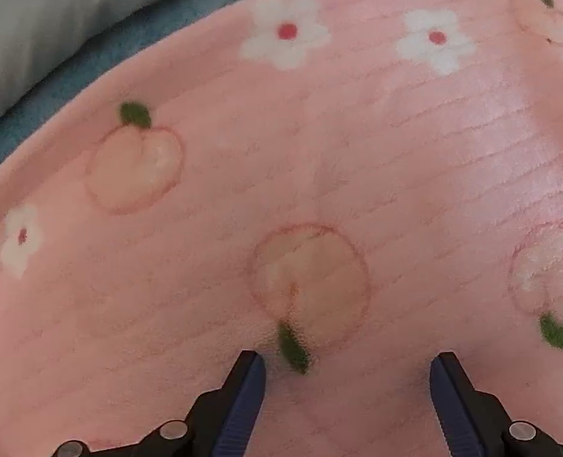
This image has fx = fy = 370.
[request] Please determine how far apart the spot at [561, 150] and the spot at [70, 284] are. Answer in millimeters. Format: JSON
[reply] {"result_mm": 200}
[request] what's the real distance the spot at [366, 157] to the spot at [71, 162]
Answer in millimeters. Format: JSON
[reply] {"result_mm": 120}
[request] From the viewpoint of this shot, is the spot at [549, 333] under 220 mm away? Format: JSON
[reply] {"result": true}
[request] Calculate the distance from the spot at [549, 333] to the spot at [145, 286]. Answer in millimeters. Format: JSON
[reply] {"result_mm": 146}
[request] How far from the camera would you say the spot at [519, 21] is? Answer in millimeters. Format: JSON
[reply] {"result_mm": 132}
